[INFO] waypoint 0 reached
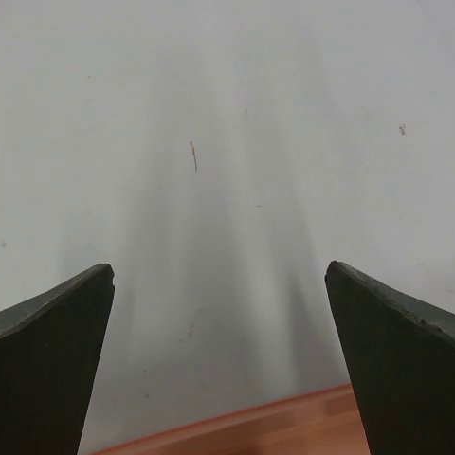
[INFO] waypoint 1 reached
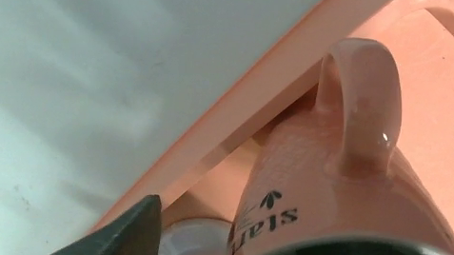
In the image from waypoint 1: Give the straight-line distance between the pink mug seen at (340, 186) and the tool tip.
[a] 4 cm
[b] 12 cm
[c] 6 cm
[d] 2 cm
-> [c] 6 cm
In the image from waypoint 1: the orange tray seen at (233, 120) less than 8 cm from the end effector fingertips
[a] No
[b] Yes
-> [b] Yes
